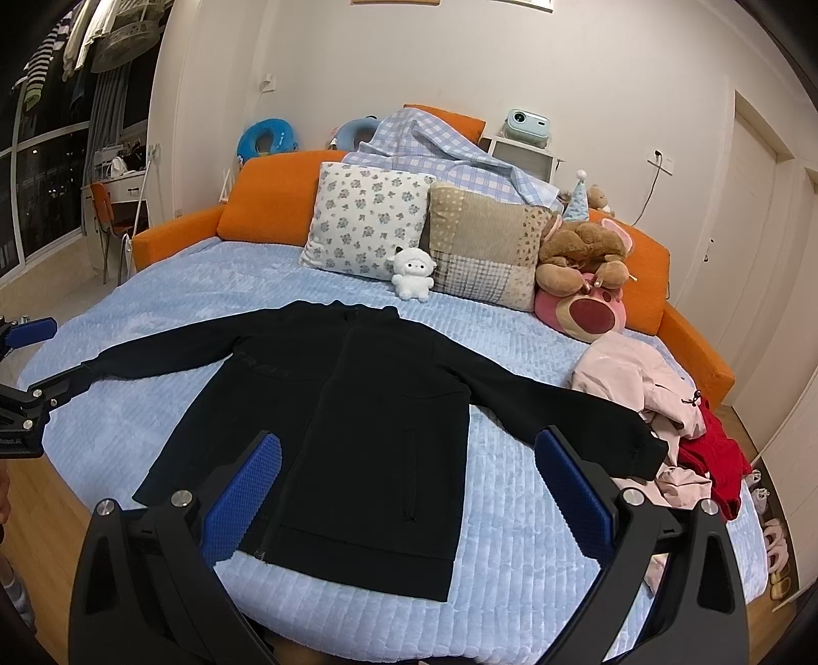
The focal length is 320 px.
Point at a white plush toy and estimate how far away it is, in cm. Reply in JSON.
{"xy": [413, 268], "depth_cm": 94.5}
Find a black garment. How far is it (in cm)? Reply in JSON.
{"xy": [364, 396], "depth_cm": 55.4}
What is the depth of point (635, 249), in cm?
97.0
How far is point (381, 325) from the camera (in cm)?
76.0
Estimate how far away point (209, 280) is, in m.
0.853
